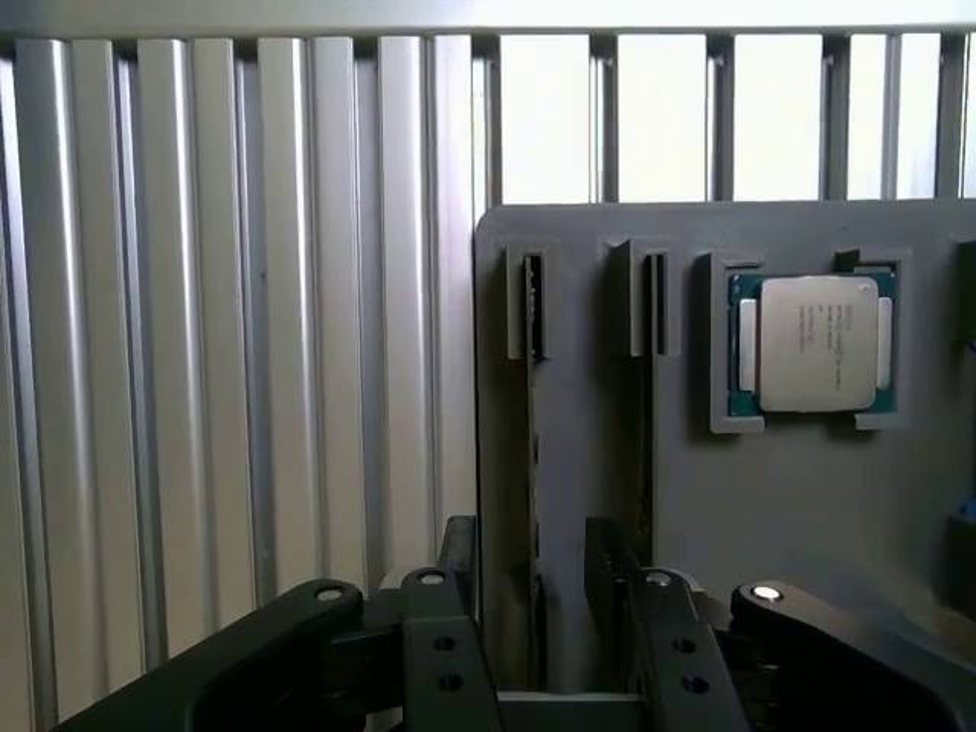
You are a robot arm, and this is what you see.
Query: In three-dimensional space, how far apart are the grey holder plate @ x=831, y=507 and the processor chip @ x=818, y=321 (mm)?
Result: 67 millimeters.
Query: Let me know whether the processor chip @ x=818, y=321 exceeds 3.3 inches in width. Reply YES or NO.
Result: NO.
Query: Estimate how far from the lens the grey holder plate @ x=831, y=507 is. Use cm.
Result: 20.5 centimeters.
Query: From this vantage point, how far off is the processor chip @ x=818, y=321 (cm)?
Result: 18.6 centimeters.
